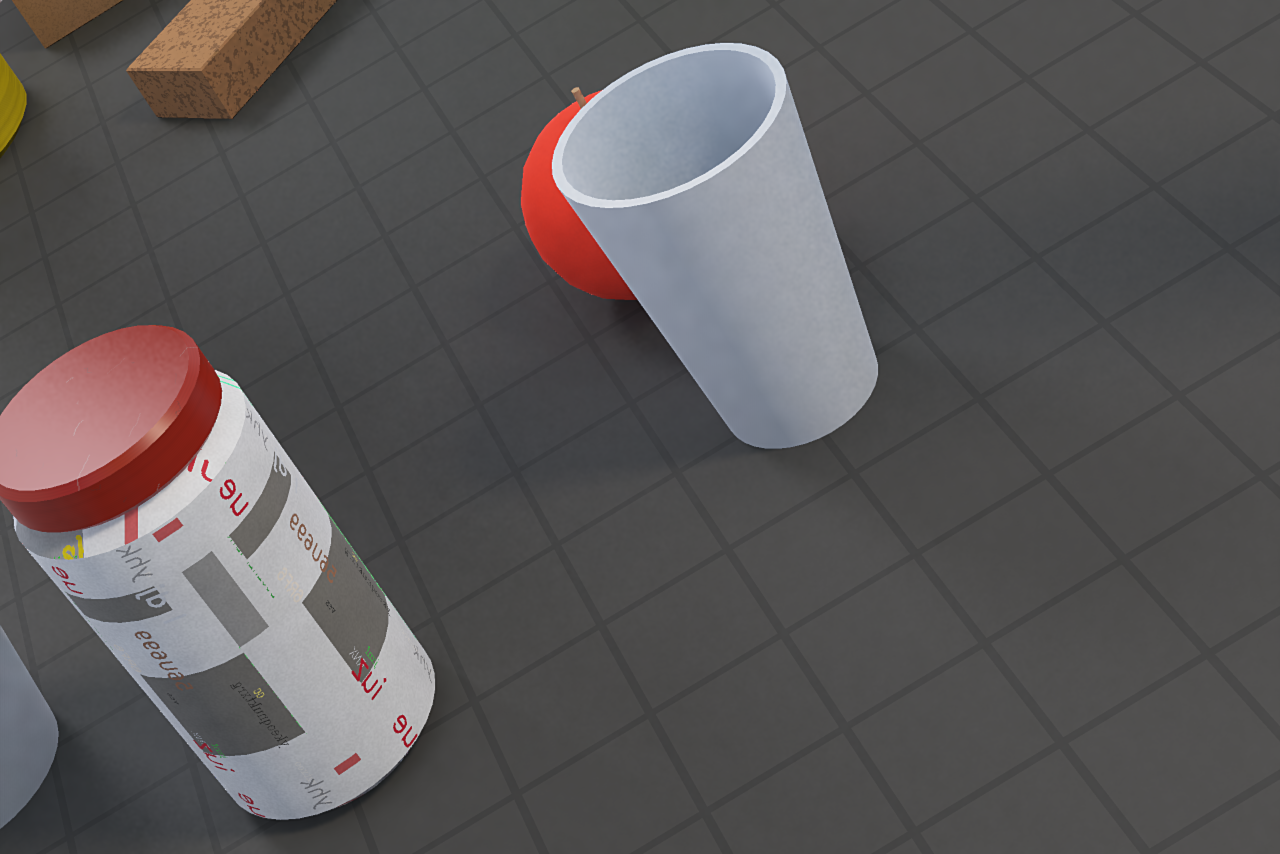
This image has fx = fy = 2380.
Prompt: Which has more distance from the camera: the surface at <910, 118> or the jar located at <212, 571>?
Response: surface at <910, 118>

Prompt: In this picture, how far from the camera is the cup located at <725, 237>? I need it in inches. Number only.
Response: 24.6

Prompt: Give the depth of the surface at <1031, 421> relative to the camera. I need it in inches. Number only.
Response: 25.6

